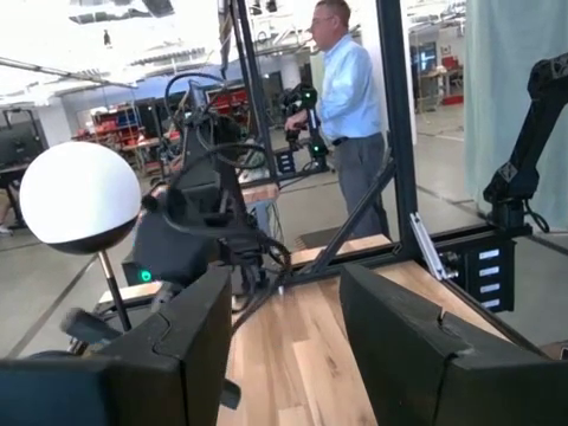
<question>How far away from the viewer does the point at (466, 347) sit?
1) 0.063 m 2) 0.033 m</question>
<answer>1) 0.063 m</answer>
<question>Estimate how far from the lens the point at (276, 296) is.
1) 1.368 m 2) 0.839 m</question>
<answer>2) 0.839 m</answer>
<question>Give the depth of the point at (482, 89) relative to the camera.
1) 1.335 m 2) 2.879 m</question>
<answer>2) 2.879 m</answer>
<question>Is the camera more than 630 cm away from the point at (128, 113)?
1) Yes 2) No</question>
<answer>2) No</answer>
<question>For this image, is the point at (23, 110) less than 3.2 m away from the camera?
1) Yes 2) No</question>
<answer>2) No</answer>
